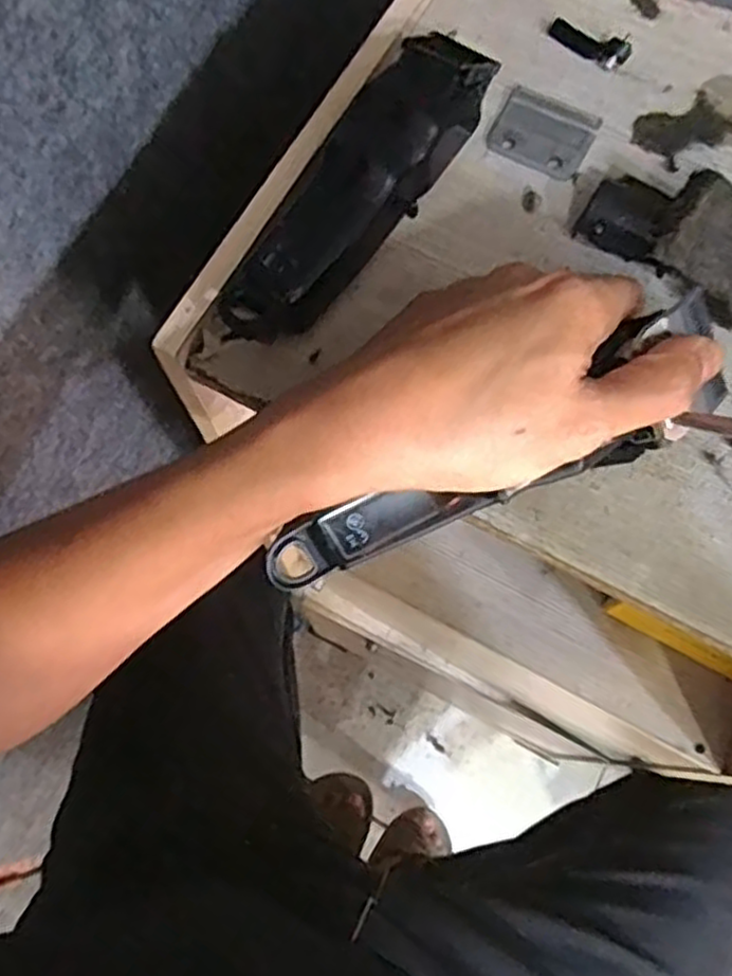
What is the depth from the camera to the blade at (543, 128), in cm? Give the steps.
Edges: (497, 114), (587, 153)
Real span parallel to the image plane ≈ 4.8 cm
Span in pixels = sqrt((587 - 497)^2 + (153 - 114)^2) = 98 px
Focal length ≈ 780 px
Depth = focal length * real span / span in pixels = 780 * 4.8 / 98 = 38.2 cm
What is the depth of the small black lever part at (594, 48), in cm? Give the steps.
Edges: (546, 31), (629, 58)
Real span parallel to the image plane ≈ 4.3 cm
Span in pixels = sqrt((629 - 546)^2 + (58 - 31)^2) = 87 px
Depth = focal length * real span / span in pixels = 780 * 4.3 / 87 = 38.6 cm
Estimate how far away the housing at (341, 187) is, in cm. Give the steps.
Edges: (461, 43), (249, 339)
Real span parallel to the image plane ≈ 16.1 cm
Span in pixels = sqrt((461 - 249)^2 + (339 - 43)^2) = 364 px
Depth = focal length * real span / span in pixels = 780 * 16.1 / 364 = 34.5 cm
